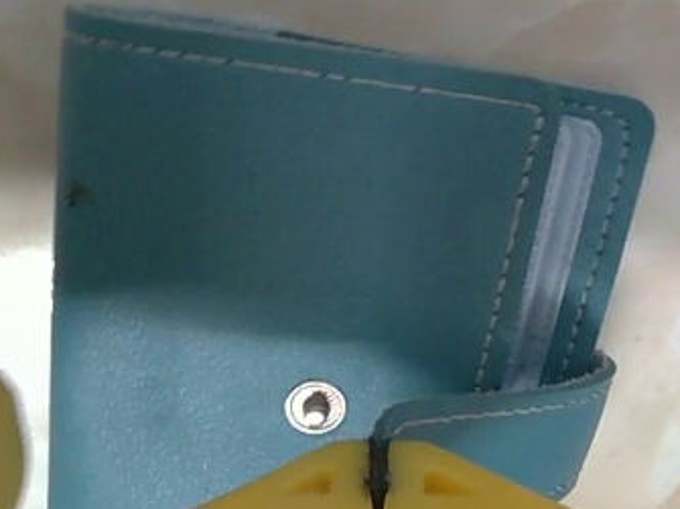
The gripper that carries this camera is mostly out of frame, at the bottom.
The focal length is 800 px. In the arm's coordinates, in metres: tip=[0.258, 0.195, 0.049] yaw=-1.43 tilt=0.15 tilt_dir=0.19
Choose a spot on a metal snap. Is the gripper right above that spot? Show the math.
Metal snap: at (315, 404)
Spot straight below the gripper: (380, 370)
Offset right in the picture ≈ -0.010 m
Offset up in the picture ≈ -0.006 m
Picture right, in the arm's axes = (cos(yaw), sin(yaw)) = (cos(-1.43), sin(-1.43)) = (0.140, -0.990)
Picture up, in the arm's axes = (-sin(yaw), cos(yaw)) = (0.990, 0.140)
Move = offset right × picture right + offset up × picture up = -0.010 × (0.140, -0.990) + (-0.006) × (0.990, 0.140) = (-0.007, 0.009) m
Target = tip + move = (0.258, 0.195) + (-0.007, 0.009) = (0.251, 0.204) m
Length of the move = √((-0.007)² + 0.009²) = 0.011 m
Lined up (within 0.02 m)? 0.011 < 0.02, so yes
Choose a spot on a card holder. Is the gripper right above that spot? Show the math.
Card holder: at (386, 228)
Spot straight below the gripper: (380, 370)
Offset right in the picture ≈ 0.001 m
Offset up in the picture ≈ 0.022 m
Picture right, in the arm's axes = (cos(yaw), sin(yaw)) = (cos(-1.43), sin(-1.43)) = (0.140, -0.990)
Picture up, in the arm's axes = (-sin(yaw), cos(yaw)) = (0.990, 0.140)
Move = offset right × picture right + offset up × picture up = 0.001 × (0.140, -0.990) + 0.022 × (0.990, 0.140) = (0.022, 0.002) m
Target = tip + move = (0.258, 0.195) + (0.022, 0.002) = (0.280, 0.197) m
Length of the move = √(0.022² + 0.002²) = 0.022 m
Lined up (within 0.02 m)? 0.022 ≥ 0.02, so no
